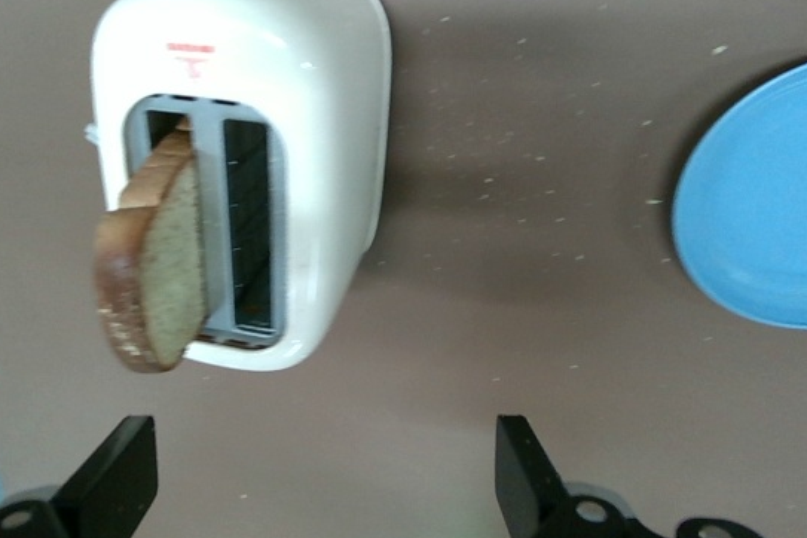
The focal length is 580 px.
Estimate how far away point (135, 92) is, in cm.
28.0
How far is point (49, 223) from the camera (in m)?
0.537
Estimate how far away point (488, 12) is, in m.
0.385
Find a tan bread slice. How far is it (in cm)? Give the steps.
Location: (149, 274)
Edges: (143, 166), (155, 370)
Span in the image = sqrt((155 - 143)^2 + (370 - 166)^2) = 204 px
Physical span: about 9.9 cm
Distance = focal length * physical span / span in the image = 580 * 9.9 / 204 = 28.1 cm
